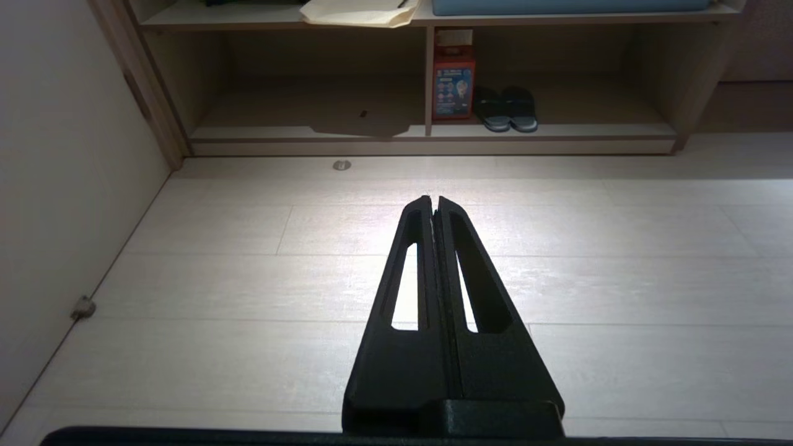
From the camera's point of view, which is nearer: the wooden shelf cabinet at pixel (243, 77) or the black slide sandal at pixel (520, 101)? The black slide sandal.
